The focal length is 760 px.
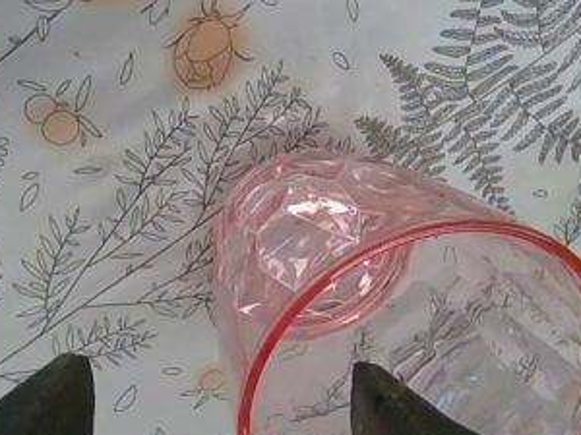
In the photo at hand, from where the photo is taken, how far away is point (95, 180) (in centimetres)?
21.6

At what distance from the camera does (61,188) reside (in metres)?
0.21

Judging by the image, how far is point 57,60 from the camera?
20.1 centimetres

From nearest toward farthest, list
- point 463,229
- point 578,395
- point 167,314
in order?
1. point 463,229
2. point 578,395
3. point 167,314

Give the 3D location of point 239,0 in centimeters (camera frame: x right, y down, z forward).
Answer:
(-1.4, -5.8, 20.9)

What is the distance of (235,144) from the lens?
22.3 centimetres

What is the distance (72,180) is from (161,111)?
3.2cm

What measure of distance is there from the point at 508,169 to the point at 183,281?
110 millimetres

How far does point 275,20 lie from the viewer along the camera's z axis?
0.702 feet

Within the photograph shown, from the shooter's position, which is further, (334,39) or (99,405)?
(99,405)

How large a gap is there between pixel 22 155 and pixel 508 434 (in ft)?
0.49

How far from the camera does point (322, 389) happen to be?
0.866 ft

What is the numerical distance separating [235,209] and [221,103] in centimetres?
3.1

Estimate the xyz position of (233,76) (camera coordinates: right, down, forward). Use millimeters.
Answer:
(-17, -39, 216)

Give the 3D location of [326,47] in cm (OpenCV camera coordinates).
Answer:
(0.9, -4.8, 22.1)

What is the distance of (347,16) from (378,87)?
0.076ft

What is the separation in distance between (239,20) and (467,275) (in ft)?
0.37

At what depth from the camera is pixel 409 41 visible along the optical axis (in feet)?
0.75

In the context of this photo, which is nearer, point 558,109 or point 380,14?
point 380,14

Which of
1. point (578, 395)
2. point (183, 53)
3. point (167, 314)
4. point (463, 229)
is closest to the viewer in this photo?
point (463, 229)

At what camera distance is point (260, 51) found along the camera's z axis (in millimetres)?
216

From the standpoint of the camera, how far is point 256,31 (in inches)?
8.41

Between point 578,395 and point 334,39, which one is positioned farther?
point 334,39
